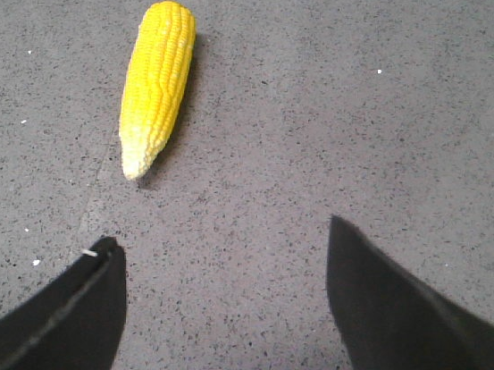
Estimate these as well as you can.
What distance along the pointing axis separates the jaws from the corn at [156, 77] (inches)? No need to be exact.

About 10 in along the axis.

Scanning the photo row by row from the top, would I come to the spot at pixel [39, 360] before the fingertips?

No.

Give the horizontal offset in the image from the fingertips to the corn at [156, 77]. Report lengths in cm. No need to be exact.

For the corn at [156, 77]: 6 cm to the left.

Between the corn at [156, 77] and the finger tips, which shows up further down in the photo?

The finger tips are further down in the photo.

